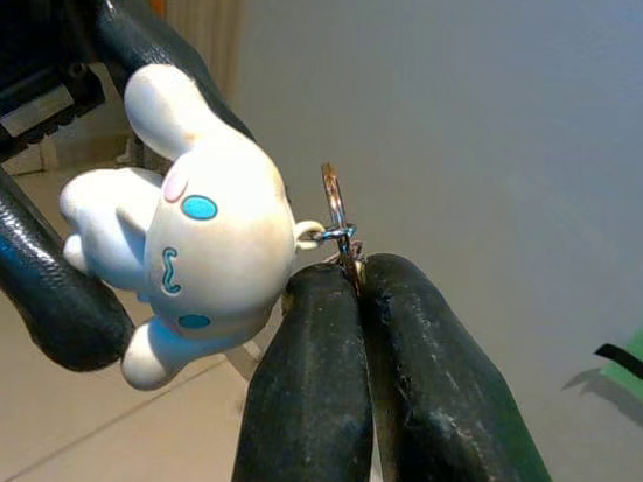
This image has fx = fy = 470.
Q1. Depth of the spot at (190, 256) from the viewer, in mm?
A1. Roughly 81 mm.

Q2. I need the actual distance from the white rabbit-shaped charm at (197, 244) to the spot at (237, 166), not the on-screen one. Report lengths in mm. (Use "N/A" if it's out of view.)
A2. It's about 16 mm.

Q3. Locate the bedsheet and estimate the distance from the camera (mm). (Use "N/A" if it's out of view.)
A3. N/A

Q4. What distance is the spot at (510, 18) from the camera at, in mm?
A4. It's 429 mm away.

